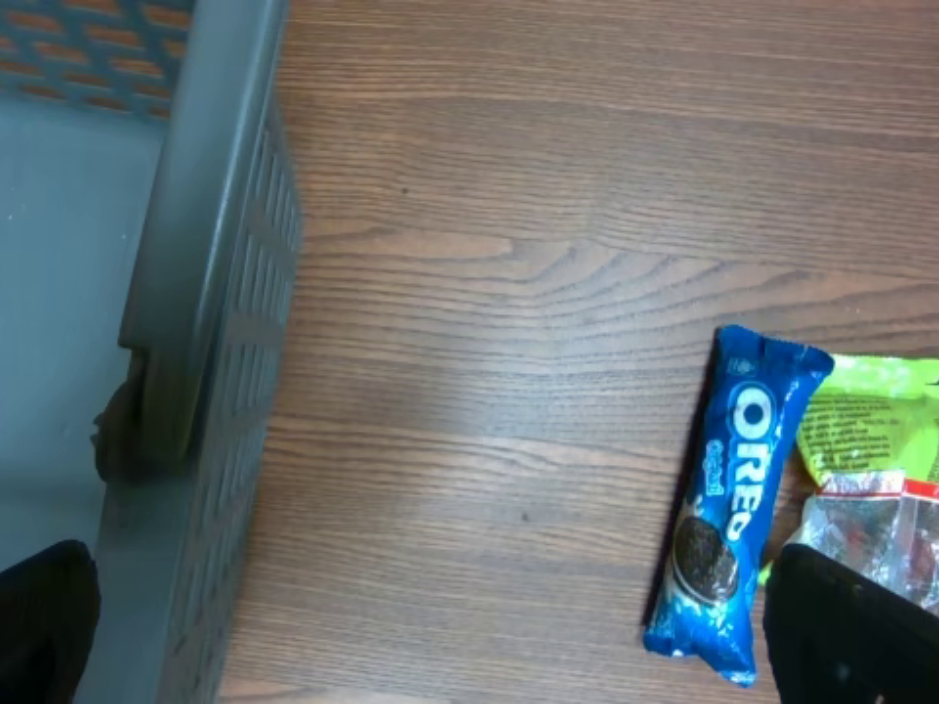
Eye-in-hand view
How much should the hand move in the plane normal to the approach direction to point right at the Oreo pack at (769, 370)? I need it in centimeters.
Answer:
20.0 centimeters to the right; 9.7 centimeters down
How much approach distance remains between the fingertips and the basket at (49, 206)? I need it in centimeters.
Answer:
31.1 centimeters
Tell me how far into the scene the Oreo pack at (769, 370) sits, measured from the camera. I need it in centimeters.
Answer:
36.4 centimeters
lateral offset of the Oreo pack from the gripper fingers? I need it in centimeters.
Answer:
20.0 centimeters to the right
